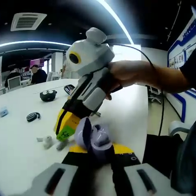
camera-to-open purple earbud case at pixel (96, 138) distance (mm): 86
viewer distance to the white earbud at pixel (48, 141) (mm): 106
lens-to-point at (110, 53) distance (mm): 138
the point at (123, 122) depth (from camera) (mm): 184
sensor-to-point at (153, 38) distance (mm): 2639
camera range to the point at (75, 36) (mm): 3353
